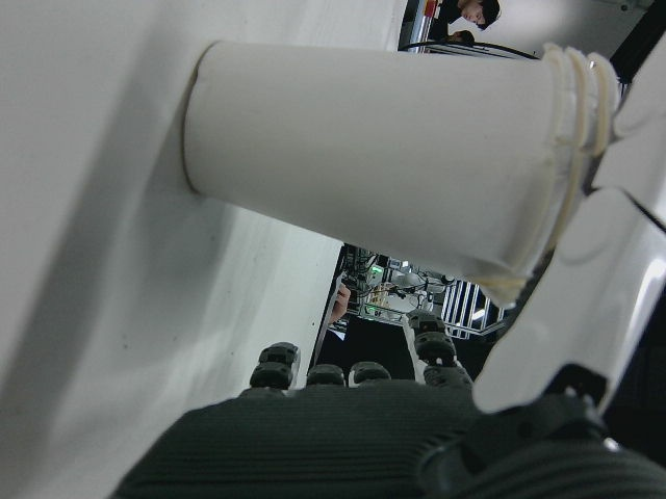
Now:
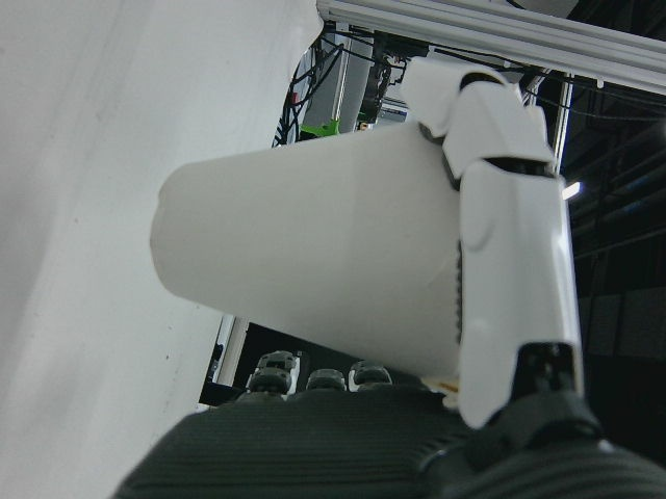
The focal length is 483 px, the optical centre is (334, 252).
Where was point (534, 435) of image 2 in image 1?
on the gripper
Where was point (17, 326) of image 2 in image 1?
hidden
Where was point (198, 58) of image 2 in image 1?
hidden
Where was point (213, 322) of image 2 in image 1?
hidden
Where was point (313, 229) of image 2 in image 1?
hidden
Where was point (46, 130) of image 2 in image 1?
[226, 288]
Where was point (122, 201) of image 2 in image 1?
[257, 322]
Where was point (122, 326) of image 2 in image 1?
hidden
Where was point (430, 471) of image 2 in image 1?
on the gripper
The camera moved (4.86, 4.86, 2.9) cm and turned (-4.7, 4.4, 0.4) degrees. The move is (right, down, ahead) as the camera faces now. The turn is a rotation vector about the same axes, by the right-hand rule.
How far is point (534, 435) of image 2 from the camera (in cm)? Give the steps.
Match in image 1: it moves with the camera, so can't triangulate
Estimated depth ≈ 6.9 cm
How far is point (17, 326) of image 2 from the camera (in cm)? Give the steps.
Match in image 1: hidden, so can't triangulate
Estimated depth ≈ 20.8 cm
